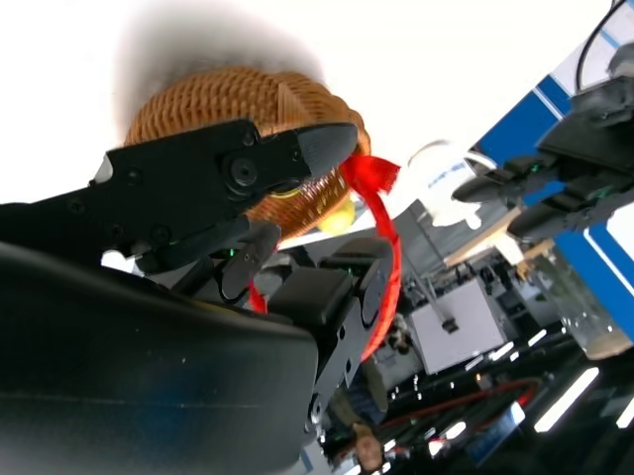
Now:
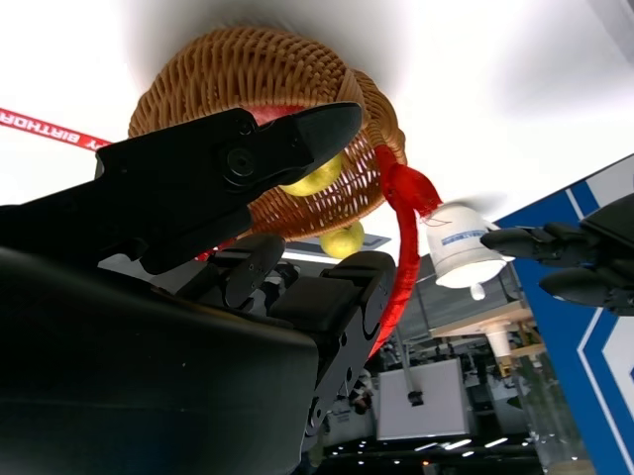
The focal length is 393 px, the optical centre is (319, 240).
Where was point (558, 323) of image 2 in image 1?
hidden
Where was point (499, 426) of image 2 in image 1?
[535, 321]
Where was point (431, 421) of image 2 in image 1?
[471, 340]
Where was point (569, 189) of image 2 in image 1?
[536, 88]
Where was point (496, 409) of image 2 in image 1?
[528, 307]
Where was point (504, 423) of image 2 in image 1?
[539, 317]
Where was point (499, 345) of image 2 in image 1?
[512, 253]
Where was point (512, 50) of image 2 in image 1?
[434, 0]
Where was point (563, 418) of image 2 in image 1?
[588, 298]
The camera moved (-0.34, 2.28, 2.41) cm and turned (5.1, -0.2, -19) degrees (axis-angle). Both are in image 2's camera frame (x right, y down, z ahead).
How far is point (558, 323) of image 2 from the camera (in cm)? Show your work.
In image 1: hidden, so can't triangulate
Estimated depth ≈ 101.7 cm
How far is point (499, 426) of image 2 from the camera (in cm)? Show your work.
In image 1: (535, 321)
Lens distortion: small
Without the rotation = (535, 321) rotated by (-5.1, 0.2, 19) degrees = (498, 427)
Disparity in x = 498 − 499 = -1 px, too small to triangulate
Estimated depth ≈ 525.0 cm
